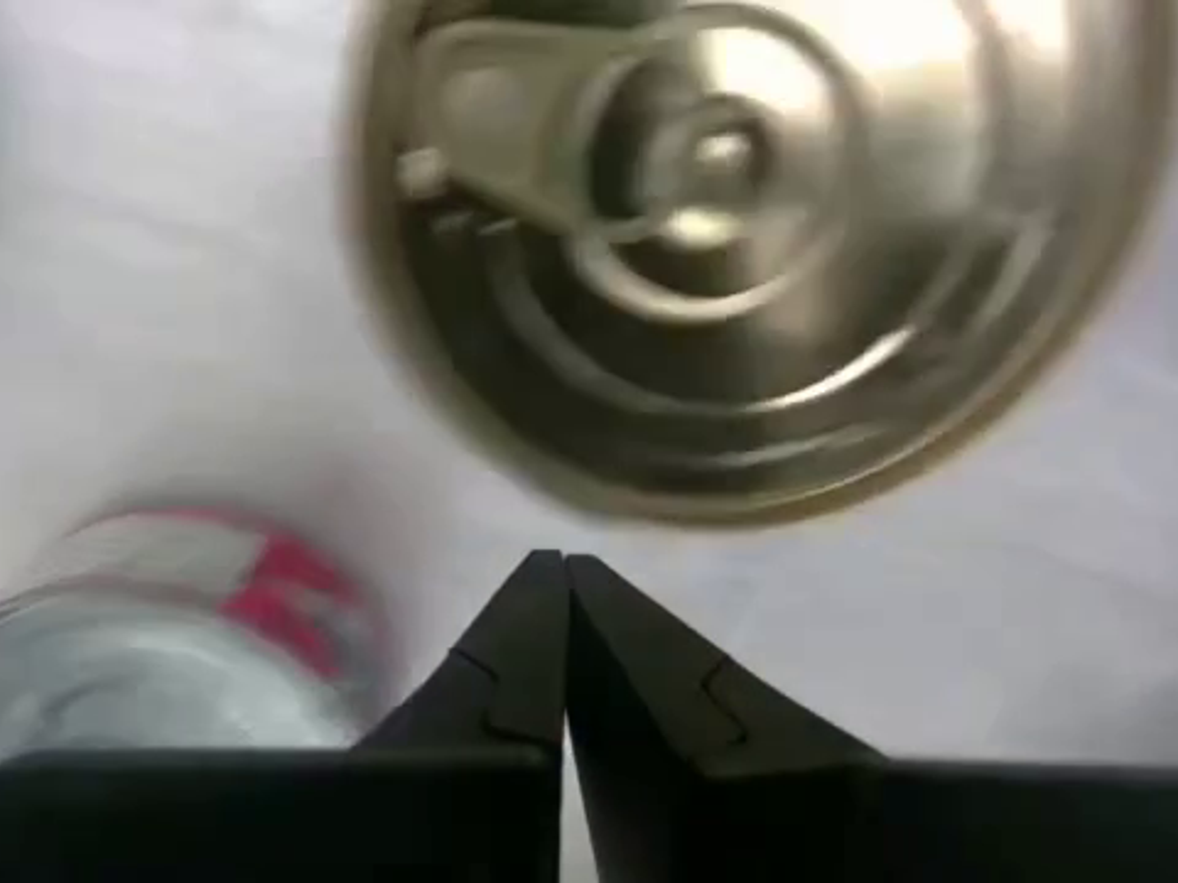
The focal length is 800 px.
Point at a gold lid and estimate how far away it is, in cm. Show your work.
Position in the image: (762, 234)
Edges: (364, 263), (1120, 263)
Size in the image = 1120 - 364 = 756 px
Physical size: about 12.6 cm
Distance from the camera = focal length * physical size / size in the image = 800 * 12.6 / 756 = 13.3 cm
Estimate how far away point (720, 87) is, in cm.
11.9
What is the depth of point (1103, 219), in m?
0.12
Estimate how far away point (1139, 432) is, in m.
0.14
